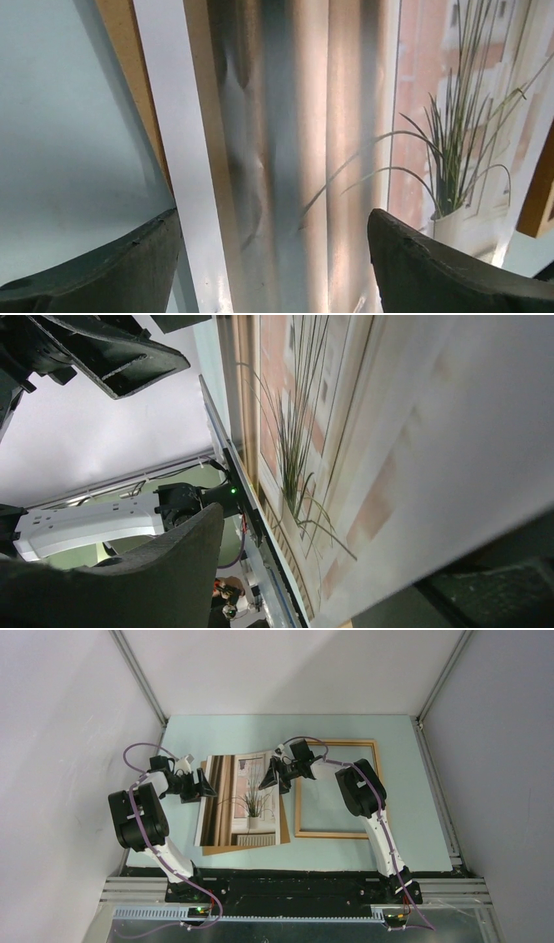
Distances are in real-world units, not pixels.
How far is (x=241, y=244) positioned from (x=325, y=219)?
0.054 metres

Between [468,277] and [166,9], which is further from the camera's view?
[166,9]

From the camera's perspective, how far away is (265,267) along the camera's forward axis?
18.7cm

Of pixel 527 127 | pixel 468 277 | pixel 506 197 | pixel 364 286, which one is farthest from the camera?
pixel 506 197

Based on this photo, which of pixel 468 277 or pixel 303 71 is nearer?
pixel 468 277

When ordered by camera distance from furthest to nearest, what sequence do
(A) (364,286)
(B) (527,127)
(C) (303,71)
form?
(B) (527,127)
(A) (364,286)
(C) (303,71)

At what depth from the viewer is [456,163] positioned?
25.9cm

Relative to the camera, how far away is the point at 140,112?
0.133m

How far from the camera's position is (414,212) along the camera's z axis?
0.811ft

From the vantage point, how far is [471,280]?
74mm

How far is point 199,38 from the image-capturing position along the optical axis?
0.453ft

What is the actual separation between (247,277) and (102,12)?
0.440 feet

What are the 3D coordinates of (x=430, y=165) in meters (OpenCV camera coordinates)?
(0.104, 0.006, 0.242)

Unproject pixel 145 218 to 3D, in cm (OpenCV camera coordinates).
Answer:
(-5.4, 2.6, 14.7)

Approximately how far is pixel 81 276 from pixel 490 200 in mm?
322

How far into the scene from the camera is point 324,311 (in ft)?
0.739

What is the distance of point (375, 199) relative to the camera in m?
0.220

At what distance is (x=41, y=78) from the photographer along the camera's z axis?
0.115 m

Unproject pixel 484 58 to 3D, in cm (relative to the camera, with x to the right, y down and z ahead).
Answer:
(13.7, -6.5, 23.7)

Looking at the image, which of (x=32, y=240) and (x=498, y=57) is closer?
(x=32, y=240)

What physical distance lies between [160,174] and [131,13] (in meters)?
0.060

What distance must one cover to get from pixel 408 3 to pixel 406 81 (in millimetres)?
41

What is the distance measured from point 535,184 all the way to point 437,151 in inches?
7.51
